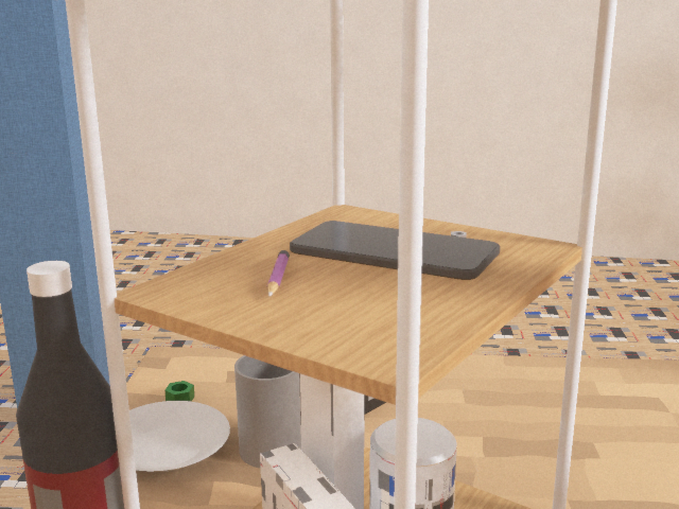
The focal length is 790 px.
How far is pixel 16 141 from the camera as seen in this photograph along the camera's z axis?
2.12 m

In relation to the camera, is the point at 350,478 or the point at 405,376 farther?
the point at 350,478

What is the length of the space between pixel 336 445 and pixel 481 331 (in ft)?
0.78

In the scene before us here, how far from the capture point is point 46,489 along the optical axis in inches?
23.21

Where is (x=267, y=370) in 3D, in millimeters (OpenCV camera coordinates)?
(-80, 130, 883)

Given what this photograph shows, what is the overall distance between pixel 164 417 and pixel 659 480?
0.55m

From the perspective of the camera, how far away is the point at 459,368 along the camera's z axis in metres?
1.07

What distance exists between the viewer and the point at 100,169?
53.1cm

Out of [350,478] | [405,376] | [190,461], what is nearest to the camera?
[405,376]

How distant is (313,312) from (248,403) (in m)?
0.32

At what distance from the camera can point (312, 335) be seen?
0.50 m

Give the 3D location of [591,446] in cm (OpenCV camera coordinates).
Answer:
(27.8, 21.3, 88.9)

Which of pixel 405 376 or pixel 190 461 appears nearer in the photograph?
pixel 405 376

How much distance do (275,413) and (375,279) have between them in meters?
0.29

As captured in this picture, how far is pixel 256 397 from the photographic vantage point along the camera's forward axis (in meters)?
0.82

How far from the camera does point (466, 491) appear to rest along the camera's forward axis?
2.601ft

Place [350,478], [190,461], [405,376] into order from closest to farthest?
[405,376] < [350,478] < [190,461]

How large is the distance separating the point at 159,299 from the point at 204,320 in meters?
0.05

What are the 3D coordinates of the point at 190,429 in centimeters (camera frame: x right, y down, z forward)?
(-17.3, 20.4, 91.3)

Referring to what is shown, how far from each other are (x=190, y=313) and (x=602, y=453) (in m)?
0.55

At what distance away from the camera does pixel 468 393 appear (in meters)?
1.00

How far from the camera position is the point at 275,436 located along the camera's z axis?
2.740 feet
